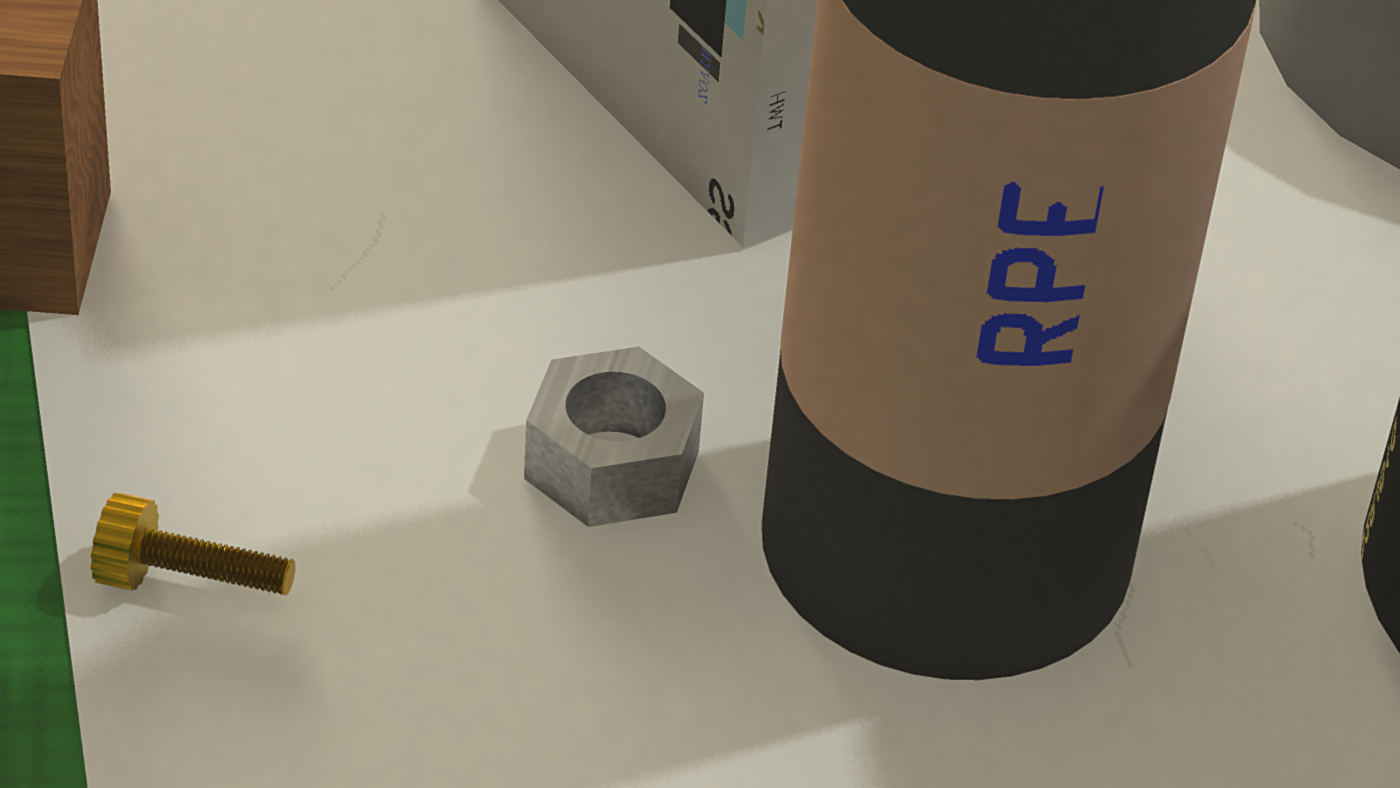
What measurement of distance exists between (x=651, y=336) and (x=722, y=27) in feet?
0.176

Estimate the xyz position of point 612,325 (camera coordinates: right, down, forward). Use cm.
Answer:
(-1.5, -1.2, 58.9)

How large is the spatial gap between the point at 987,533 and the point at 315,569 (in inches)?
4.24

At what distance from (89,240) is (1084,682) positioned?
7.29 inches

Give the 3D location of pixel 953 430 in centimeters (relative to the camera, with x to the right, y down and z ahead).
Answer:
(3.7, 0.5, 49.9)

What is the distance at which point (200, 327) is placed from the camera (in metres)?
0.583

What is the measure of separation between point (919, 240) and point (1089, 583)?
0.256ft

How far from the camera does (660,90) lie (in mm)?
610

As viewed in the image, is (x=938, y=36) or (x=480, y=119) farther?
(x=480, y=119)

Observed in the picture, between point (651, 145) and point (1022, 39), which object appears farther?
point (651, 145)

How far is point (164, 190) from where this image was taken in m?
0.607

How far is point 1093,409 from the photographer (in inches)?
19.68

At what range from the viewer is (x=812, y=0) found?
1.885 feet

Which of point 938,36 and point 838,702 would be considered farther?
point 838,702

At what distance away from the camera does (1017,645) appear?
1.745 feet

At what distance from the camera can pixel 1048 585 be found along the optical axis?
0.525 m

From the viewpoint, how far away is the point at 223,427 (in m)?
0.566
